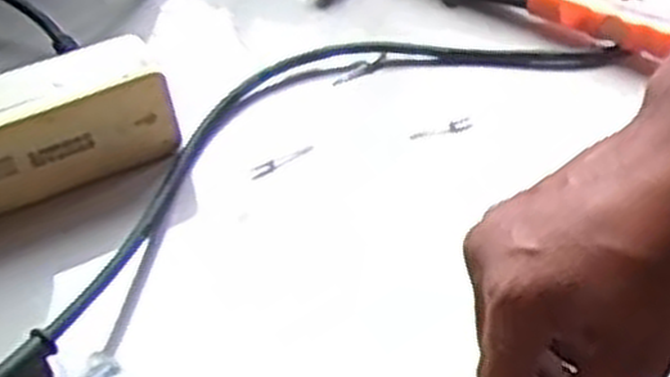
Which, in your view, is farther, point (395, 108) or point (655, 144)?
point (395, 108)

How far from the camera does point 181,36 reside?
0.669 m

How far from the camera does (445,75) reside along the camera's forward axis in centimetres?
59.9

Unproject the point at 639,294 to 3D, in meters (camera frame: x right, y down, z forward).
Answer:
(0.105, 0.036, 0.335)

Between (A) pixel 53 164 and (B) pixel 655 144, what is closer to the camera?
(B) pixel 655 144

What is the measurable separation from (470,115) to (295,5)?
0.176 metres

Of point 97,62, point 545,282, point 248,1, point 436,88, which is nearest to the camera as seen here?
point 545,282

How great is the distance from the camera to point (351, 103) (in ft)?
1.935

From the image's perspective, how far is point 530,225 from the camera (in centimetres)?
34.7

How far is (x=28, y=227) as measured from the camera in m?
0.546

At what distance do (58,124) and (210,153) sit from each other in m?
0.081

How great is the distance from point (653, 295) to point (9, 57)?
45.2 centimetres

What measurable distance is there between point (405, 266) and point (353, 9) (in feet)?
0.578

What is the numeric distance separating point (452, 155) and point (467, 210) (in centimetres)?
3.5

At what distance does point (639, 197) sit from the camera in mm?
333

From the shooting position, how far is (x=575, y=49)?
603 millimetres

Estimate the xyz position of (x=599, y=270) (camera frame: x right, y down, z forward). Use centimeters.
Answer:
(9.0, 2.8, 33.3)

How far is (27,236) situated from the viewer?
21.45 inches

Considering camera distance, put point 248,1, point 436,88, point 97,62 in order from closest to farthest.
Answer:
point 97,62
point 436,88
point 248,1

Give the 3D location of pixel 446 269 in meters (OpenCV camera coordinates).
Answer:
(0.065, 0.047, 0.580)

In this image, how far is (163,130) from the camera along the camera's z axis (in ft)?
1.818

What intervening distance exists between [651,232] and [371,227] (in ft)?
0.820
